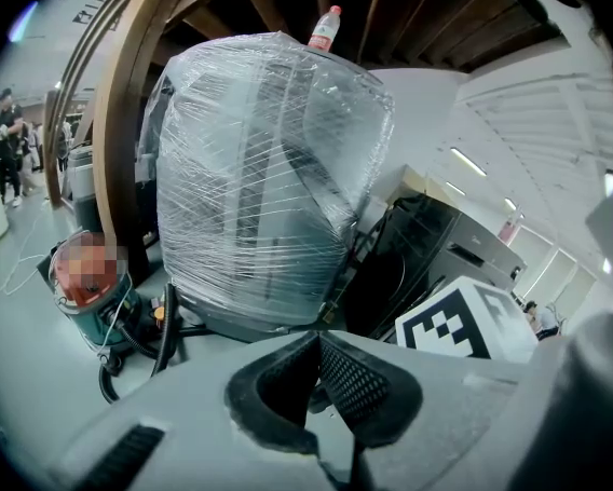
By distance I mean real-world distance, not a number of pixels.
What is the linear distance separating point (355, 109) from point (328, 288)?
0.530 m

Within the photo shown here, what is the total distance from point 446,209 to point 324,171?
0.424 metres

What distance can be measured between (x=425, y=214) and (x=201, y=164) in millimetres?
744

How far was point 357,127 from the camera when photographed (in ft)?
1.058

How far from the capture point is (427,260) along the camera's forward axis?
18.06 inches

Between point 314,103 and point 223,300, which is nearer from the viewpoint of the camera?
point 314,103

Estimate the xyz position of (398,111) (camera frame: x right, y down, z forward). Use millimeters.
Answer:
(896, -1357, 1229)

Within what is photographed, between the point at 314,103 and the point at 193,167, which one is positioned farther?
the point at 193,167

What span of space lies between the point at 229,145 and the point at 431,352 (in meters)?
0.448

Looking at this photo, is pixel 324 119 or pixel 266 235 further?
pixel 266 235

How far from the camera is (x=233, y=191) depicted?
1.186 feet

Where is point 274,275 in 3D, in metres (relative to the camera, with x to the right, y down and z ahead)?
(-0.094, 0.089, 0.474)

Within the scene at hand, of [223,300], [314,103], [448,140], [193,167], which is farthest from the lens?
[448,140]

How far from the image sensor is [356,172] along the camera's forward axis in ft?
1.274

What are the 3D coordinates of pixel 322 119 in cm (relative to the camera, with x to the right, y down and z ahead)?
(3.0, -27.3, 30.3)

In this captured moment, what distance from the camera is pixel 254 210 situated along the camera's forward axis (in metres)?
0.383

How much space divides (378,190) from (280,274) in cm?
163.4

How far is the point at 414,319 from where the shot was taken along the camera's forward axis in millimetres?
97

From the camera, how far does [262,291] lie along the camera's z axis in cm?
50.3

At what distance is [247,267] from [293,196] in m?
0.238

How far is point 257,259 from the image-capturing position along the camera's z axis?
1.464 feet

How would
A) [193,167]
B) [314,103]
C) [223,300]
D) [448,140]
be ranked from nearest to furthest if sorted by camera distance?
[314,103]
[193,167]
[223,300]
[448,140]

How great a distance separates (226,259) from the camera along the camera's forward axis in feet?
1.470
